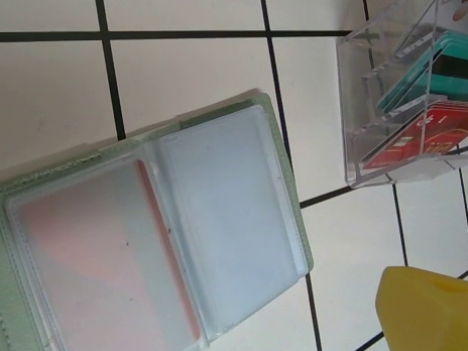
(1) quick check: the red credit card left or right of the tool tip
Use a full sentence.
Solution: From the hand's current position, the red credit card is to the right.
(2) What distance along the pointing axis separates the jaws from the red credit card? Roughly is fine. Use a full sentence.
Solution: The along-axis distance from the fingertips to the red credit card works out to 0.15 m.
